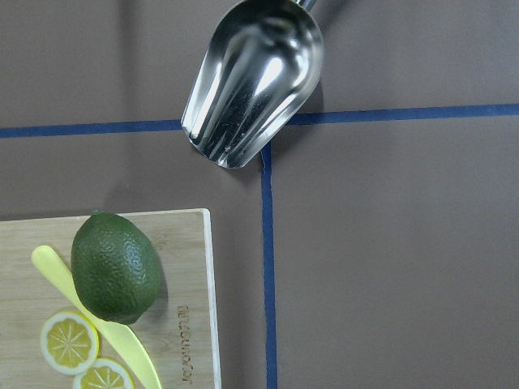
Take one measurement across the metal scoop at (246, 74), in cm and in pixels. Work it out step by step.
Actual size ≈ 9.5 cm
Endpoints: (203, 58), (306, 98)
Apparent size = √((306 - 203)² + (98 - 58)²) = 110 px
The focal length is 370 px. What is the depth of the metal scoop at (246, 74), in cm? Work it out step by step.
Depth = focal length · actual size / apparent size = 370 · 9.5 / 110 = 32.0 cm
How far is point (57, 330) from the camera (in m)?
0.344
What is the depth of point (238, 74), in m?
0.326
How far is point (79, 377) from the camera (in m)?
0.344
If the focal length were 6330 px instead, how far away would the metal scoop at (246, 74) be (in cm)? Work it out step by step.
Depth = focal length · actual size / apparent size = 6330 · 9.5 / 110 = 546.7 cm
